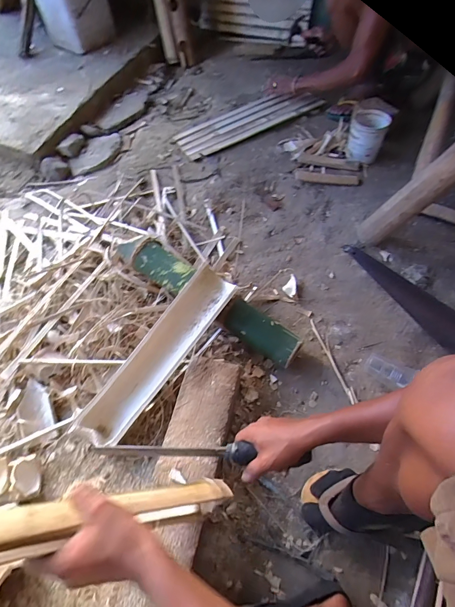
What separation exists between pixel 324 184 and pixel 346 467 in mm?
832

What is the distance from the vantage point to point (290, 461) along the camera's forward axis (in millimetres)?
480

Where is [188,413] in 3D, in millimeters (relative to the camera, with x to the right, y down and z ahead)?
(-74, 208, 640)

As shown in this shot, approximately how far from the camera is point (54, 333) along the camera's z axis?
77.6 cm

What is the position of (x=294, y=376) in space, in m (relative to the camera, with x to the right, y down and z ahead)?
(0.152, 0.166, 0.766)

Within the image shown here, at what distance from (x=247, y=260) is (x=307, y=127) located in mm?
682

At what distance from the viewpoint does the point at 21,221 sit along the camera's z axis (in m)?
1.04

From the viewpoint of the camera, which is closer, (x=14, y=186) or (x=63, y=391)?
(x=63, y=391)

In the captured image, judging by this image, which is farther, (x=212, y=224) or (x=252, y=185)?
(x=252, y=185)

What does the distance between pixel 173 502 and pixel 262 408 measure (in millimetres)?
331

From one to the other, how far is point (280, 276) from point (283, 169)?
0.45 m

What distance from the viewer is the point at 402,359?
0.76 meters

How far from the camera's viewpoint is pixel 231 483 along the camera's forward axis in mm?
654

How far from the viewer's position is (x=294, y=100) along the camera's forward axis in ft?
4.37

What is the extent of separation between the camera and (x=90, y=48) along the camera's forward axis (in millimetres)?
1557

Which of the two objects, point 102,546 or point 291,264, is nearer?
point 102,546

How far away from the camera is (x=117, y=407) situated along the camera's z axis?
2.317 feet

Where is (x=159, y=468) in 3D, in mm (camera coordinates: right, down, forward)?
(-118, 289, 591)

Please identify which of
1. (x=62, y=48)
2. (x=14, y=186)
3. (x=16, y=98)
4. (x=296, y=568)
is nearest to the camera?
(x=296, y=568)

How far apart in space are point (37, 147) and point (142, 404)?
3.586ft

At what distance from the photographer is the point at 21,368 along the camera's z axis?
748 mm

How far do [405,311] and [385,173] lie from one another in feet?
1.76

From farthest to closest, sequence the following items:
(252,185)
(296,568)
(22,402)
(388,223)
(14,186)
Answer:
(14,186) → (252,185) → (388,223) → (22,402) → (296,568)
